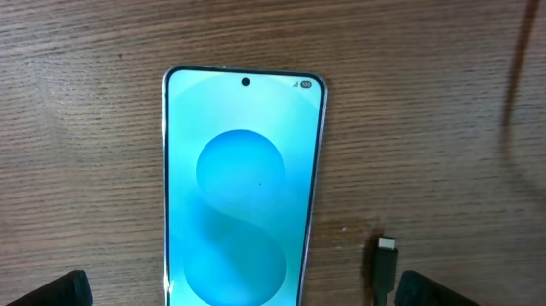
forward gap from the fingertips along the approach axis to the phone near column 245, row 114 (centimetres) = 6.9
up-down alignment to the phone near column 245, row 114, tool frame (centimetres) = 3.4 up
